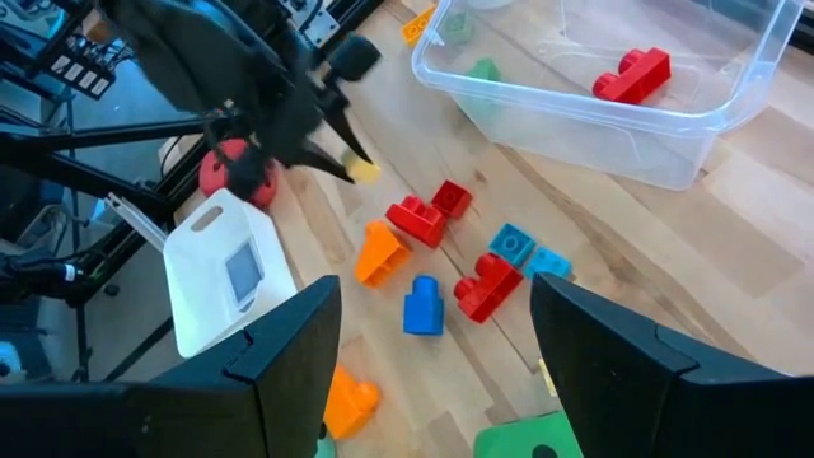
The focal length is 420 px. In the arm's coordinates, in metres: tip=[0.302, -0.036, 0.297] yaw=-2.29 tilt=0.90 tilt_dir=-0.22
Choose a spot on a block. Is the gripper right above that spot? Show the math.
Block: pixel (360, 168)
Where the gripper would land: (604, 371)
Gap right in the image ≈ -0.190 m
Gap up in the image ≈ 0.205 m
Image right, in the arm's axes = (cos(yaw), sin(yaw)) = (cos(-2.29), sin(-2.29)) = (-0.659, -0.752)
Image up, in the arm's axes = (-sin(yaw), cos(yaw)) = (0.752, -0.659)
Move = gap right × image right + gap up × image up = -0.190 × (-0.659, -0.752) + 0.205 × (0.752, -0.659) = (0.279, 0.008) m
New position = tip + move = (0.302, -0.036) + (0.279, 0.008) = (0.581, -0.028) m
Distance to move = √(0.279² + 0.008²) = 0.279 m
Lined up (within 0.02 m)? 0.279 ≥ 0.02, so no
